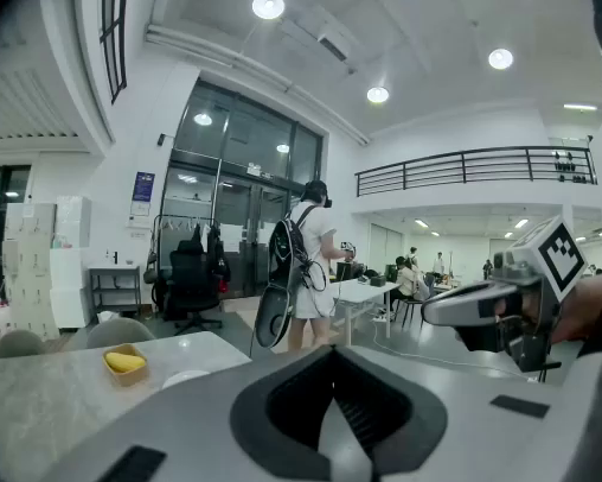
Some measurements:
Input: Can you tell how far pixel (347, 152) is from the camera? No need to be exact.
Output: 211 inches
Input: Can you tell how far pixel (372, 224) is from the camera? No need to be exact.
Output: 223 inches
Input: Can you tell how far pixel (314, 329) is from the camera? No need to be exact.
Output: 48 inches
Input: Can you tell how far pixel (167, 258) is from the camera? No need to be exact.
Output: 108 inches
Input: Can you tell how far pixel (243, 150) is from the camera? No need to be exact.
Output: 150 inches
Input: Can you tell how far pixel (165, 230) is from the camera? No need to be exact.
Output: 107 inches
